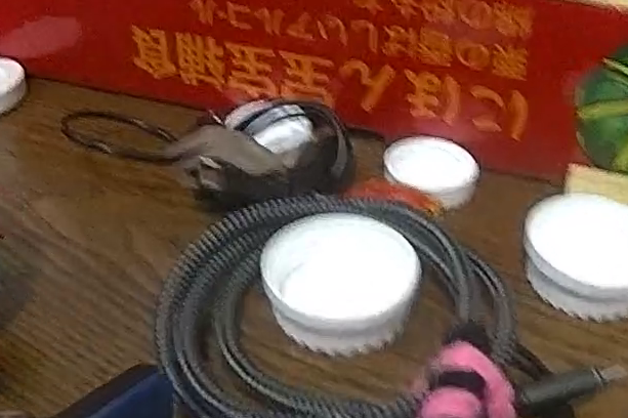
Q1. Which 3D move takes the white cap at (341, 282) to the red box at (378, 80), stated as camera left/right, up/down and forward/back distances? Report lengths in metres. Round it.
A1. Right 0.01m, then up 0.06m, then forward 0.07m.

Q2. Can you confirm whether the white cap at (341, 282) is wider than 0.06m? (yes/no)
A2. No.

